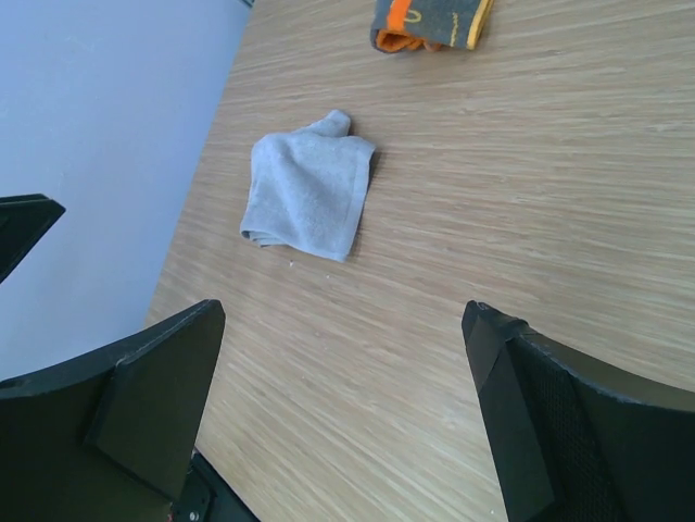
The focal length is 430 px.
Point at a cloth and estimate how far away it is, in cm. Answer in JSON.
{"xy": [406, 24], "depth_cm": 39.3}
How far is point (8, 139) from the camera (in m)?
0.614
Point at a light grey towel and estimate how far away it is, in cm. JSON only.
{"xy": [310, 171], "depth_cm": 46.1}
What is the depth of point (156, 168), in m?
0.763
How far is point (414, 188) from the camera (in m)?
0.412
